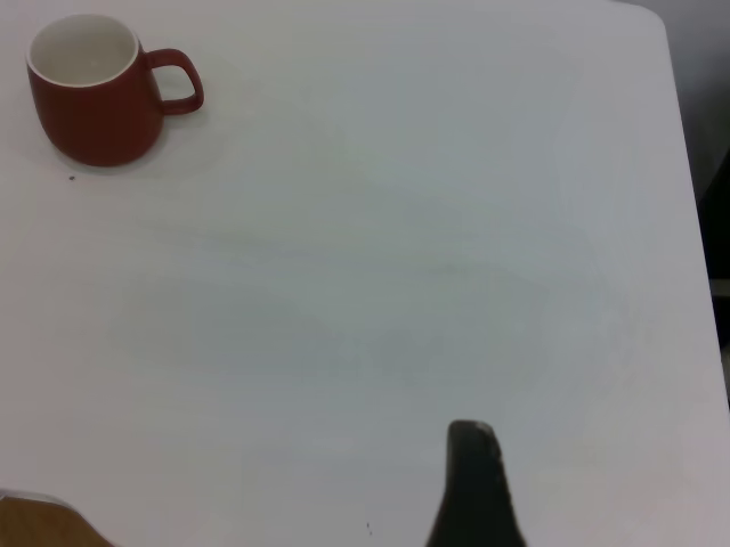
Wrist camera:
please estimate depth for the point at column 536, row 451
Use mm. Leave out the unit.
475

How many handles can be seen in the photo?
Just one handle

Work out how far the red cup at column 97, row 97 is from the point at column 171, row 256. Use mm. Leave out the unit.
125

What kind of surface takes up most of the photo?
It is a plain, smooth white tabletop.

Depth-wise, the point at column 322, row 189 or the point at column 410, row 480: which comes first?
point at column 410, row 480

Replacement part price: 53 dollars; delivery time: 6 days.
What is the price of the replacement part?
53 dollars

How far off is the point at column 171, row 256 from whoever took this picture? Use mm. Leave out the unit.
532

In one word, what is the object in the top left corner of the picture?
Mug

